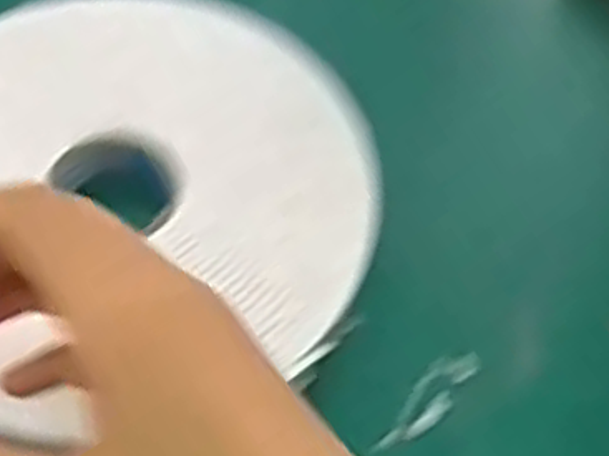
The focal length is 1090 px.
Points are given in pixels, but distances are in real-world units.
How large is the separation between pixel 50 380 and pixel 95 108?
11.9cm

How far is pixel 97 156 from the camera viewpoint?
35.7 cm

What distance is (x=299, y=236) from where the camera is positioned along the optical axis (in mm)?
344

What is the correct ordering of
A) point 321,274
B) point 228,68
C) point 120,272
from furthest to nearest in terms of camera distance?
point 228,68, point 321,274, point 120,272

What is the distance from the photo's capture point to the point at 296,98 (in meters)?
0.370

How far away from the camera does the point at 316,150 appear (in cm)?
36.1

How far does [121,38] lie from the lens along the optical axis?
0.376 meters

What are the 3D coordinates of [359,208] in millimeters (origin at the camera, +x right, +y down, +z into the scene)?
(18, -6, 352)

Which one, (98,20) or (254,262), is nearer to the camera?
(254,262)

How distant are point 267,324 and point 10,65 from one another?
13.0 centimetres

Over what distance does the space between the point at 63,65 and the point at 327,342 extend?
13.5 cm

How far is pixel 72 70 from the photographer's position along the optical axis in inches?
14.54

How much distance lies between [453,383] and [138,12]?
16.8cm

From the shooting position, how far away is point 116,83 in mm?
369

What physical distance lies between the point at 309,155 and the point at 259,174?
0.060 feet

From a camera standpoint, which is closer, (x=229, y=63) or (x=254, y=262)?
(x=254, y=262)

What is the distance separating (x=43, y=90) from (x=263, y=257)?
0.320ft

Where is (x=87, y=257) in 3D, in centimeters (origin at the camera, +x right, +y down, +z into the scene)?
(-4.5, 0.6, 22.3)

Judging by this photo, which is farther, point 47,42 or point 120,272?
point 47,42

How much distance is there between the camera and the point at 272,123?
363 millimetres

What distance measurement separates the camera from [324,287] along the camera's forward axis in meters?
0.335

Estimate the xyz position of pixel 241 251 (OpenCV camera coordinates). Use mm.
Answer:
(-20, 7, 341)

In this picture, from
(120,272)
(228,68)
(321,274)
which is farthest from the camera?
(228,68)
